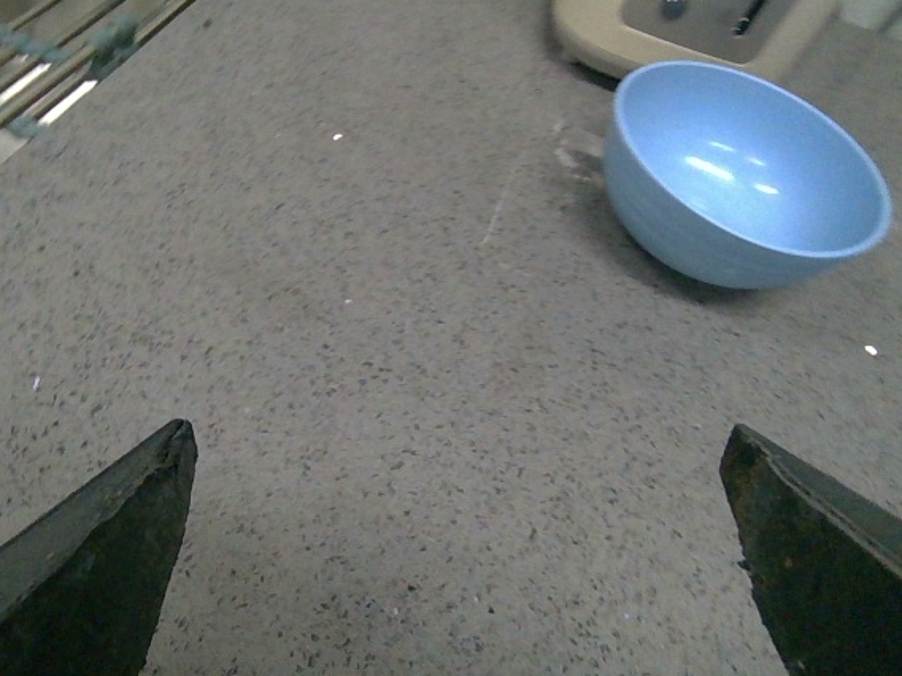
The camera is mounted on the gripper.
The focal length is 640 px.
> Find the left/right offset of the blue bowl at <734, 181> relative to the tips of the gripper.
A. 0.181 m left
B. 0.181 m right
B
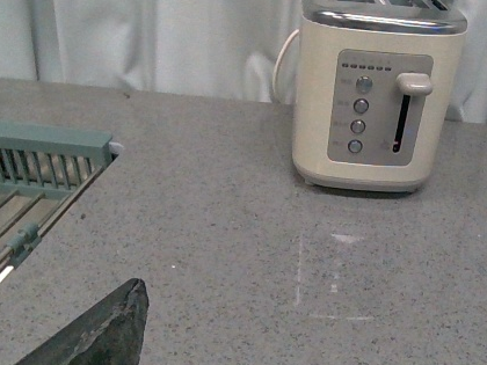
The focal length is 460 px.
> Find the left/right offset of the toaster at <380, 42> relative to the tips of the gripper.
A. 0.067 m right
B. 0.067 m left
A
